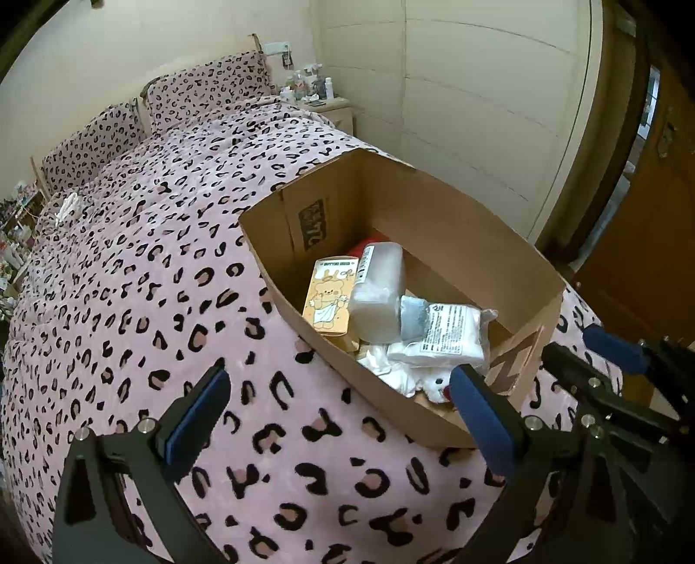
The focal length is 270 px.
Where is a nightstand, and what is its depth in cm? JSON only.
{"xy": [336, 110], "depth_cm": 135.2}
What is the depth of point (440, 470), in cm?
21.7
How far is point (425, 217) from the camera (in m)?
0.25
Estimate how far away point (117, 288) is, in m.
0.38
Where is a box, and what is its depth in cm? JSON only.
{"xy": [461, 255], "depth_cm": 23.9}
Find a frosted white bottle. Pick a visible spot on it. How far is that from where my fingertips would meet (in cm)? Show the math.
Where the fingertips would meet: pixel (339, 359), depth ≈ 13.1 cm
Frosted white bottle: pixel (380, 280), depth ≈ 22.8 cm
Ahead = object depth − fingertip depth = 22.8 − 13.1 = 9.7 cm
Right of the fingertips ≈ 3.5 cm
Down from the fingertips ≈ -4.2 cm
Straight-line distance = √(ahead² + right² + down²) = √(9.7² + 3.5² + (-4.2)²) = 11.1 cm
